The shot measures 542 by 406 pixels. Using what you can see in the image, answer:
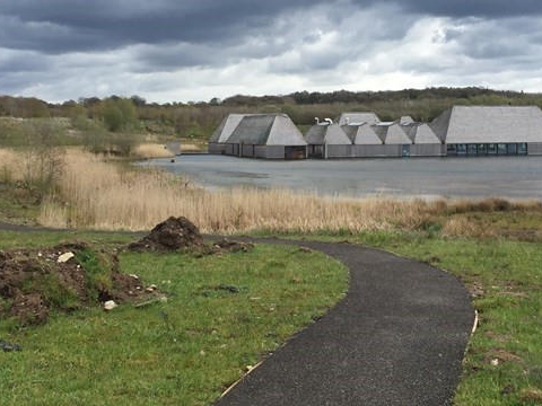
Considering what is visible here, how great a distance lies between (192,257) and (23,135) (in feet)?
70.4

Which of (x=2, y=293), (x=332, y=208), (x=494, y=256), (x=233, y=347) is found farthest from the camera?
(x=332, y=208)

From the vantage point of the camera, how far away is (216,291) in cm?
1019

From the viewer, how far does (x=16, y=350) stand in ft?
23.0

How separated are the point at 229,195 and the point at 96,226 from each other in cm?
528

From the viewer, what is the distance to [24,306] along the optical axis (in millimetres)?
8255

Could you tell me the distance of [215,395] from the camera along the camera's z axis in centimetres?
591

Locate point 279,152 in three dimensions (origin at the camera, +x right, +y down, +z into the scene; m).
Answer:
(1.02, -6.00, 79.87)

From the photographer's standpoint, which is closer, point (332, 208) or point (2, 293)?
point (2, 293)

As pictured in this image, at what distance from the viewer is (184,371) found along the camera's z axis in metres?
6.49

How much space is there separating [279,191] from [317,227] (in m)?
6.71

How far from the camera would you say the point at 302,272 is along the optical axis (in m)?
12.0

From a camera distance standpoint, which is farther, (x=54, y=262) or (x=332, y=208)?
(x=332, y=208)

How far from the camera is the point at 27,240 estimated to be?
16.2m

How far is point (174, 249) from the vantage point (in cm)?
1385

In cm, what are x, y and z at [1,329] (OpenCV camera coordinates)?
(-310, 146, 772)

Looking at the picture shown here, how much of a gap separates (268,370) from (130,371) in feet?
4.39

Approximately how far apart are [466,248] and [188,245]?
6297mm

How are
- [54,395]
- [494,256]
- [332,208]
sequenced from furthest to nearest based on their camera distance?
[332,208]
[494,256]
[54,395]

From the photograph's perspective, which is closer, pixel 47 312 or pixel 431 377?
pixel 431 377

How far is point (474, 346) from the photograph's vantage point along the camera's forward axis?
738cm

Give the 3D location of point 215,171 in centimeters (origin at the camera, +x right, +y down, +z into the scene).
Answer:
(-477, -265, 5716)

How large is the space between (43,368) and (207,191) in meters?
23.2
